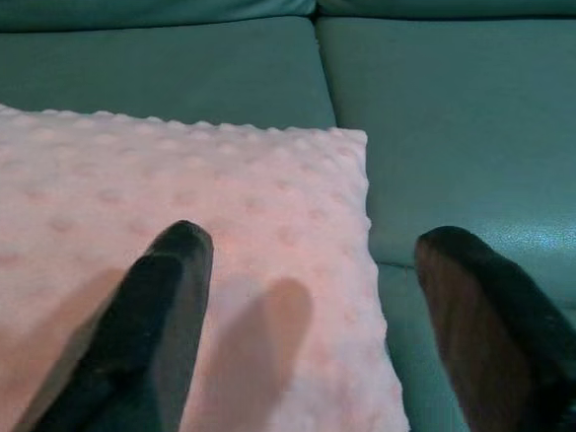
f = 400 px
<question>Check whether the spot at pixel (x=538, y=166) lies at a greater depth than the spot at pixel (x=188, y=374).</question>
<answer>Yes</answer>
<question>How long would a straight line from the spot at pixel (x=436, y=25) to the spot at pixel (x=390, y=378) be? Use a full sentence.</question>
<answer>The distance separating the spot at pixel (x=436, y=25) and the spot at pixel (x=390, y=378) is roughly 0.399 meters.</answer>
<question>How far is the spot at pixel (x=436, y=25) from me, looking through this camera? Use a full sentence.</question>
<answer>The image puts the spot at pixel (x=436, y=25) at a depth of 0.425 meters.</answer>
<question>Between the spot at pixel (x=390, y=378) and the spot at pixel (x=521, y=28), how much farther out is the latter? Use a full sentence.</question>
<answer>Taking the spot at pixel (x=390, y=378) as the reference, the spot at pixel (x=521, y=28) is farther away by 0.281 meters.</answer>
